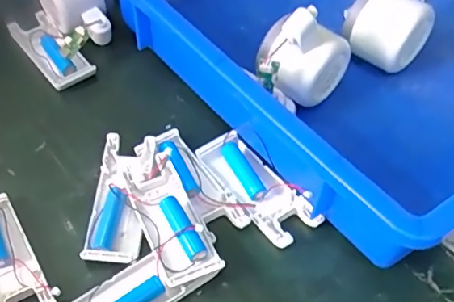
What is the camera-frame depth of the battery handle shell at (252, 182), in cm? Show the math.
Edges: (202, 146), (293, 241)
Actual span across the line of sight ≈ 9.9 cm
Span in the image = √((293 - 202)² + (241 - 146)²) = 132 px
Focal length ≈ 530 px
Depth = focal length × actual span / span in the image = 530 × 9.9 / 132 = 39.8 cm
